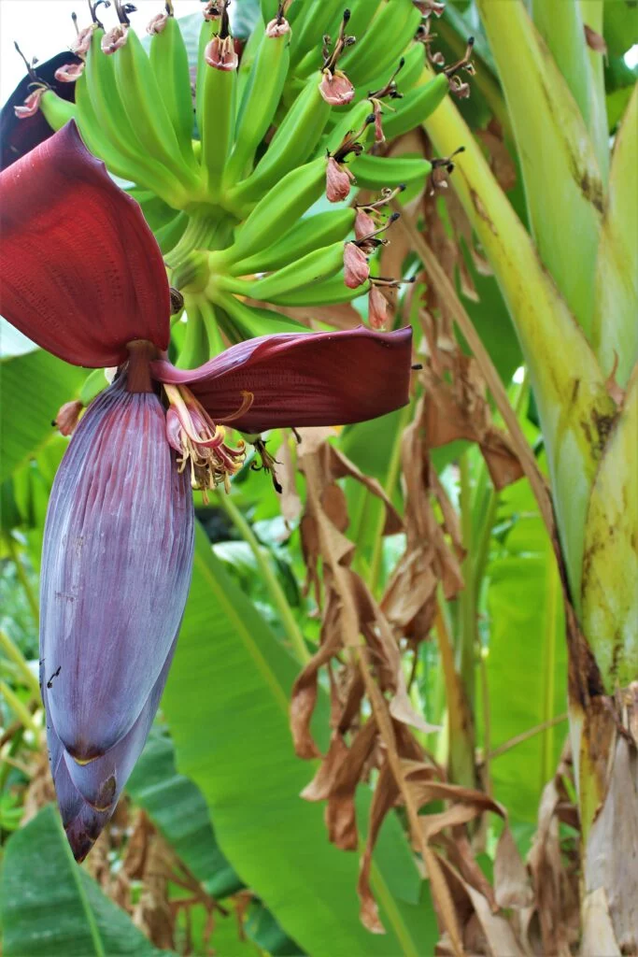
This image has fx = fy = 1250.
<question>What distance separates the green banana at 216,119 from the spot at 618,810?
1: 1096 millimetres
2: 516 millimetres
3: 243 millimetres
4: 114 millimetres</question>
<answer>2: 516 millimetres</answer>
<question>Determine the distance from the spot at 619,392 to the spot at 401,792.
1: 185 millimetres
2: 362 millimetres</question>
<answer>2: 362 millimetres</answer>
<question>distance from camera to the green banana at 216,119?
1: 733 millimetres
2: 423 millimetres
3: 244 millimetres
4: 1272 millimetres</question>
<answer>1: 733 millimetres</answer>
<question>For the spot at 618,810 and the spot at 401,792, which is farther from the camera?
1: the spot at 618,810
2: the spot at 401,792</question>
<answer>2: the spot at 401,792</answer>
<question>Is the spot at 602,225 more distant from the camera than 1900 millimetres?
1: No
2: Yes</question>
<answer>1: No</answer>
<question>How far does the camera sit from the spot at 619,392?
1: 907 millimetres
2: 1287 millimetres
3: 2594 millimetres
4: 1828 millimetres</question>
<answer>1: 907 millimetres</answer>
